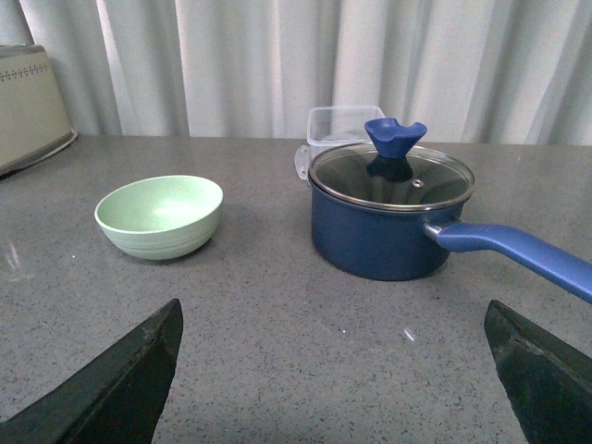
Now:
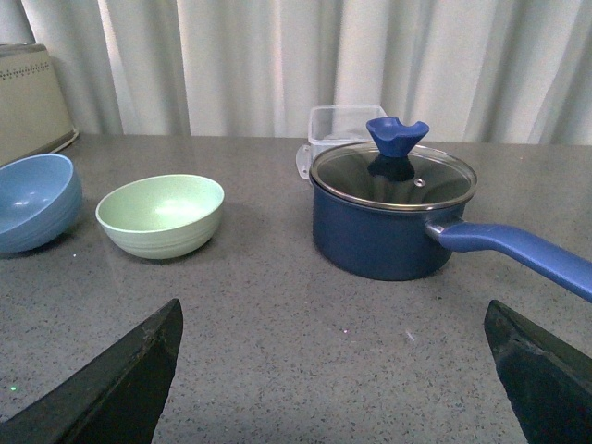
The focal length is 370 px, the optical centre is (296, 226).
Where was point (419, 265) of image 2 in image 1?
[417, 265]
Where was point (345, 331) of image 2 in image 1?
[344, 331]
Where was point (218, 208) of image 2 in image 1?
[217, 209]
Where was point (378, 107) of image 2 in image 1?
[377, 108]
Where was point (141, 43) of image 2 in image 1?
[140, 44]
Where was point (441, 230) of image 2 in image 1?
[439, 231]
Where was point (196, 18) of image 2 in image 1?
[195, 20]
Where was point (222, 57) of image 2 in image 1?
[221, 58]
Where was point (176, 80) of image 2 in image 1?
[174, 80]
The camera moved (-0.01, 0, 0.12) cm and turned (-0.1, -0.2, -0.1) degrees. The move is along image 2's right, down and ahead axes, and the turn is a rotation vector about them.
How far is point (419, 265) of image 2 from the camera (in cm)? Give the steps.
In image 1: (417, 265)
Lens distortion: small
Without the rotation = (417, 265) rotated by (0.1, 0.2, 0.1) degrees = (418, 265)
Shift in x = 418 - 419 = -1 px, too small to triangulate
Depth: about 35.6 cm
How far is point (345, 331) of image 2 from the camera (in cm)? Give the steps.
In image 1: (344, 331)
Lens distortion: small
Without the rotation = (344, 331) rotated by (0.1, 0.2, 0.1) degrees = (345, 330)
Shift in y = 330 - 331 = -1 px, too small to triangulate
Depth: about 31.4 cm
